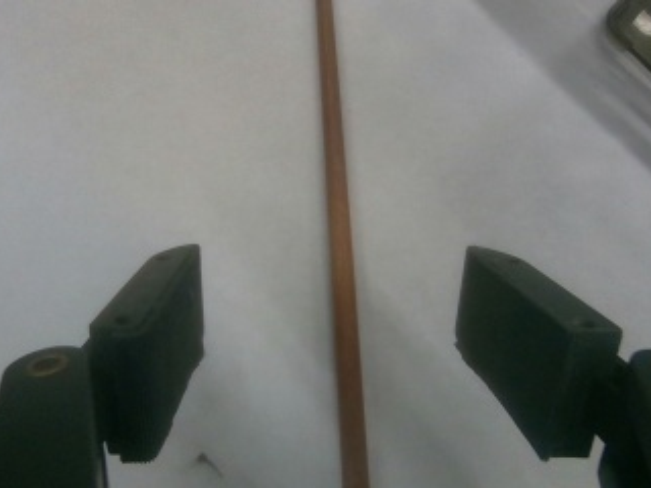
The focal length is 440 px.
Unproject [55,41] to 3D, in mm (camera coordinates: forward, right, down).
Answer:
(158, -102, -77)

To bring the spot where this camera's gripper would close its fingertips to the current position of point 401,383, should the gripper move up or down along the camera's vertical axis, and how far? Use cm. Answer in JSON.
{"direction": "down", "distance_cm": 3.7}

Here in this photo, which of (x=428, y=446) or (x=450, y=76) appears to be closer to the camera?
(x=428, y=446)

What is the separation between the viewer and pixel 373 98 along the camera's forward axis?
0.158 metres

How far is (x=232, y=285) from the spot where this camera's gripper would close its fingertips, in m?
0.044

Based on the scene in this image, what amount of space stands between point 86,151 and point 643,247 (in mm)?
191

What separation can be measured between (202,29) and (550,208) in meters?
0.139

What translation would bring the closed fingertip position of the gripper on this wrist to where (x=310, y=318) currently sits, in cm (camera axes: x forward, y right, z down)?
(3.0, -0.5, 1.7)

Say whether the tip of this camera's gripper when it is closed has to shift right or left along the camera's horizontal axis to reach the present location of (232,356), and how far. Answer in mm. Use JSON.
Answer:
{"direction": "left", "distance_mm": 29}

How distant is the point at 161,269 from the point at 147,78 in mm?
103

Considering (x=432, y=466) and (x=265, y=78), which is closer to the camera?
(x=432, y=466)

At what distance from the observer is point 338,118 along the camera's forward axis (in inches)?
6.12

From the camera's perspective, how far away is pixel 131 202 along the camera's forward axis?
0.148m

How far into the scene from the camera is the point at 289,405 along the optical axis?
0.451 ft

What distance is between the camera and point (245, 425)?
0.136 metres

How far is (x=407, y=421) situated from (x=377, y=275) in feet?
0.151

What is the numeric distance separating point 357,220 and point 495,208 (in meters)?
0.046

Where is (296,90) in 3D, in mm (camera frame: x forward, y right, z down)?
(158, -11, -55)

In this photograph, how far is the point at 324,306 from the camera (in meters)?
0.144

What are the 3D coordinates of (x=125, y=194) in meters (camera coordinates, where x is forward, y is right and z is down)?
(0.148, -0.070, -0.017)

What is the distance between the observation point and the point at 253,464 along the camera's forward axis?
0.134 meters

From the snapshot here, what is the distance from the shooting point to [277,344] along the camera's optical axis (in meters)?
0.141

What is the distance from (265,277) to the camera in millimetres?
145

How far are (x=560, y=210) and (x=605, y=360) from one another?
0.095 m
